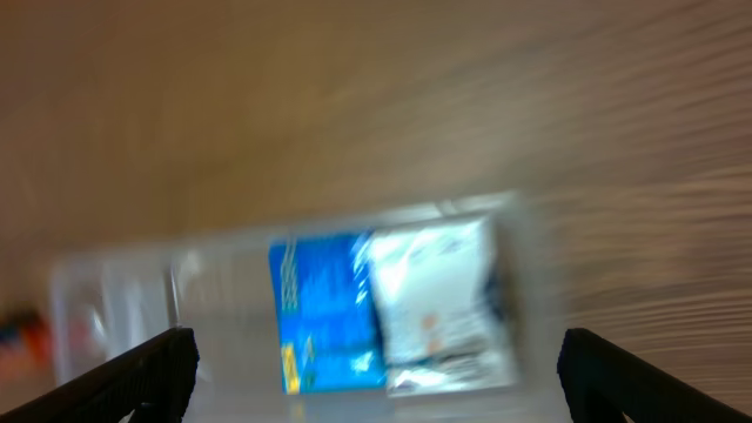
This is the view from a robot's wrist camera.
Would you say the container seen at column 136, row 289 is left or right of the gripper? Reply in plain English. For the container seen at column 136, row 289, it's left.
How much farther forward along the gripper's axis is the container seen at column 136, row 289 than the fingertips? (Unit: m) Roughly is fine. Reply in plain English. Roughly 0.22 metres ahead of the tips.
